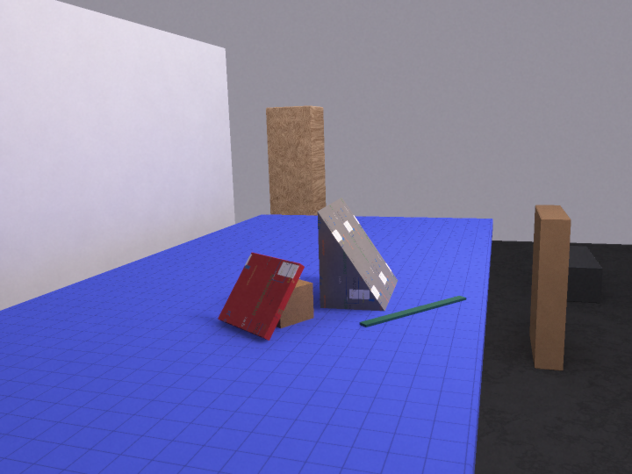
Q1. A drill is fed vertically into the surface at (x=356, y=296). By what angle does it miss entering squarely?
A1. approximately 90°

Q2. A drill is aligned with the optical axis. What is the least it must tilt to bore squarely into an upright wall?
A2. approximately 11°

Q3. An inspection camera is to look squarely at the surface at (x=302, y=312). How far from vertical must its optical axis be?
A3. approximately 90°

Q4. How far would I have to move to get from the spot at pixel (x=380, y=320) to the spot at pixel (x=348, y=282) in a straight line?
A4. approximately 0.068 metres

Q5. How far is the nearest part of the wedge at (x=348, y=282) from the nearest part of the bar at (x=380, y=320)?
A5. approximately 0.018 metres

